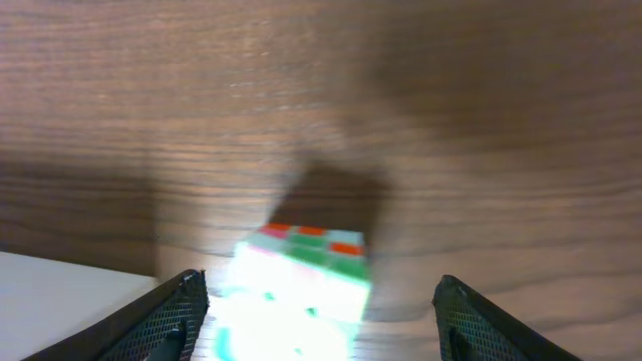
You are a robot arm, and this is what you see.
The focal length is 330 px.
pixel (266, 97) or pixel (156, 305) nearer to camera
Pixel (156, 305) is closest.

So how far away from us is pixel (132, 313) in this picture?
The depth is 70mm.

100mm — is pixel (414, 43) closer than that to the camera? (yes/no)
no

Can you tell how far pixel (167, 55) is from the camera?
The depth is 191mm.

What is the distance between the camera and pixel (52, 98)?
It's about 205mm away.

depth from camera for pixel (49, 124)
Depth: 207mm.

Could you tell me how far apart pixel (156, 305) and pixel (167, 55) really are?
About 163mm.

